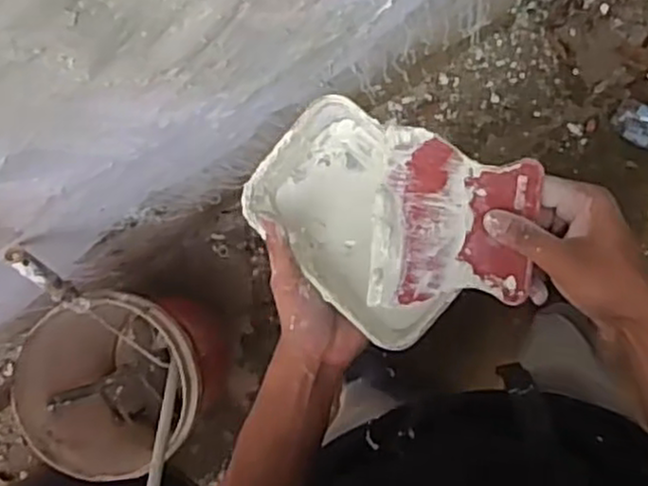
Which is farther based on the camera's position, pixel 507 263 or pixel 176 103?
pixel 176 103

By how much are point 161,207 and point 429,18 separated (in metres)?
0.597

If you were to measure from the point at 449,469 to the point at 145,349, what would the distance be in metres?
1.092

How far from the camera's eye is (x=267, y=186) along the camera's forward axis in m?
0.582

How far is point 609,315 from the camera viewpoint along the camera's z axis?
1.503ft

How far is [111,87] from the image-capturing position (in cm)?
86.7

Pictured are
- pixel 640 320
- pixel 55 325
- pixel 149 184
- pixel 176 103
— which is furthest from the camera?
pixel 55 325

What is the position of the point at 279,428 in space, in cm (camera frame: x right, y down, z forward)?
(-3.2, 13.9, 55.7)

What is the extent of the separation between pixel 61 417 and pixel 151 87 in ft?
2.547

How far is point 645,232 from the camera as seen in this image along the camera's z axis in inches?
60.55

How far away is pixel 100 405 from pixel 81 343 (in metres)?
0.140

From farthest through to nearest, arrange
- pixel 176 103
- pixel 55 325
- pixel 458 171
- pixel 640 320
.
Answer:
pixel 55 325 > pixel 176 103 > pixel 458 171 > pixel 640 320

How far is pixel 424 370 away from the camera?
1533 millimetres

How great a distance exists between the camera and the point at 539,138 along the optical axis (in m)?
1.586

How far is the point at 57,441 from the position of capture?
140.3 centimetres

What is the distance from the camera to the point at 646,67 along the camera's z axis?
1.530 metres

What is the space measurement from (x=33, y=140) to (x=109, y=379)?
2.582 ft

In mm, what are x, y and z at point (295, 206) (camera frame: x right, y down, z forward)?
(-22, -29, 602)

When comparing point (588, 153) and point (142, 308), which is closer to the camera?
point (142, 308)

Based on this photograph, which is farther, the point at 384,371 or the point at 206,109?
the point at 384,371

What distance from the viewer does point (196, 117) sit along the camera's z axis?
1.100 metres

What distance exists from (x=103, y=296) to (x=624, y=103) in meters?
1.109

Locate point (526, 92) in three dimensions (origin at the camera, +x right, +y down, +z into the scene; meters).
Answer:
(0.441, -0.328, 1.598)
